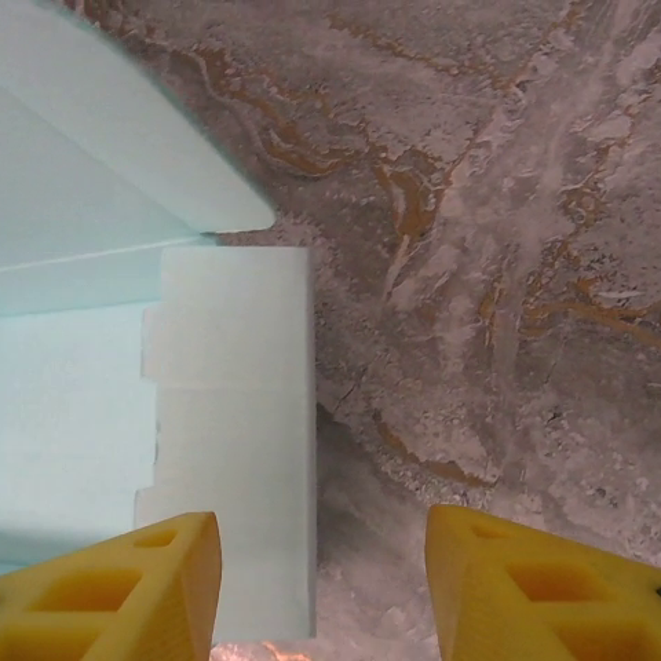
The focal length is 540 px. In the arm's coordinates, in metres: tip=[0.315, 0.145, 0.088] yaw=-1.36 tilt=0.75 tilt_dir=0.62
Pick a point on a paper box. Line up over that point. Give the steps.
Paper box: pixel (92, 371)
Where the gripper would land: (407, 501)
Offset right in the image ~ -0.113 m
Offset up in the image ~ 0.046 m
Image right, in the arm's axes = (cos(yaw), sin(yaw)) = (cos(-1.36), sin(-1.36)) = (0.209, -0.978)
Image up, in the arm's axes = (-sin(yaw), cos(yaw)) = (0.978, 0.209)
Move = offset right * image right + offset up * image up = -0.113 * (0.209, -0.978) + 0.046 * (0.978, 0.209) = (0.021, 0.120) m
New position = tip + move = (0.315, 0.145) + (0.021, 0.120) = (0.336, 0.265) m
Distance to move = sqrt(0.021**2 + 0.120**2) = 0.122 m
Lined up already (within 0.02 m)? 0.122 >= 0.02, so no
